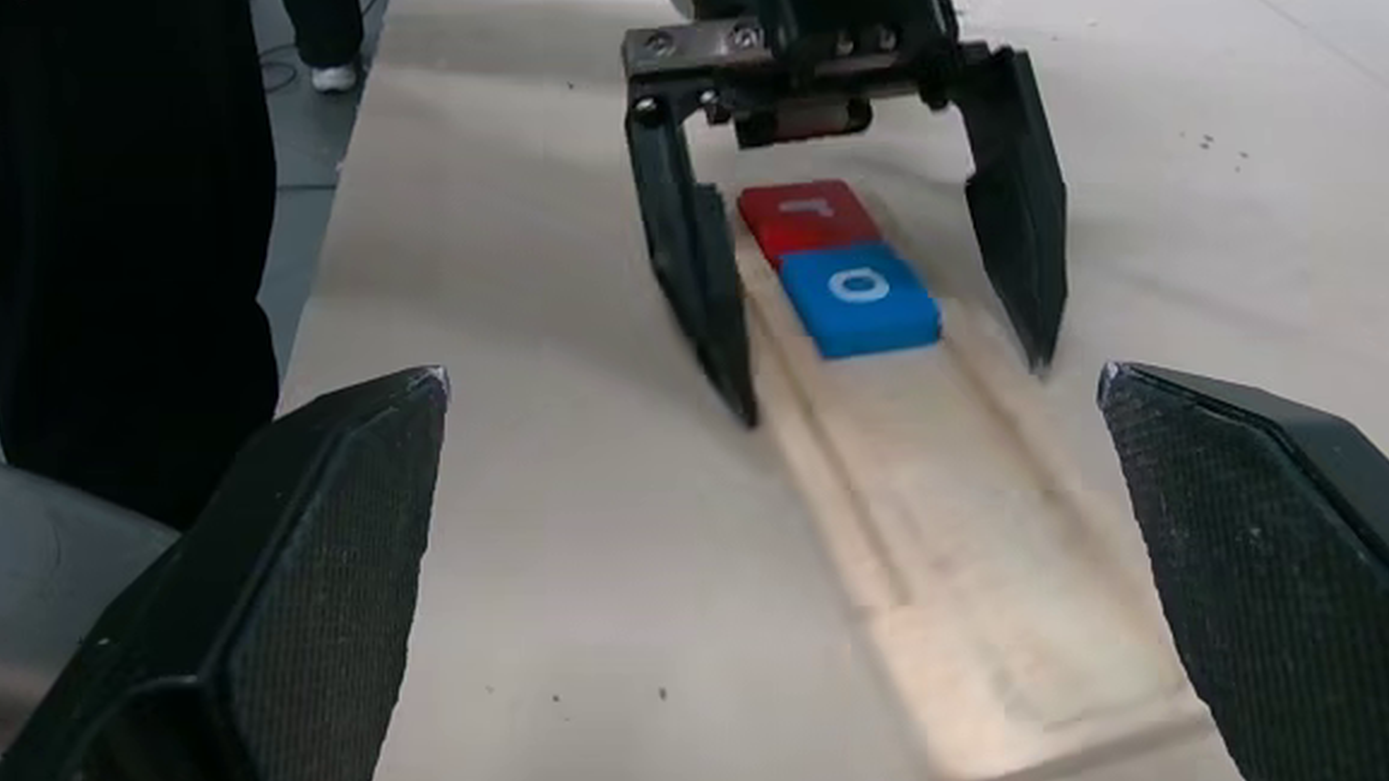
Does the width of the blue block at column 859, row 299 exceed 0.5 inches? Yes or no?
Yes
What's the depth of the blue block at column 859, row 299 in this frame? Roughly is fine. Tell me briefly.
The blue block at column 859, row 299 has a depth from the camera of 22 centimetres.
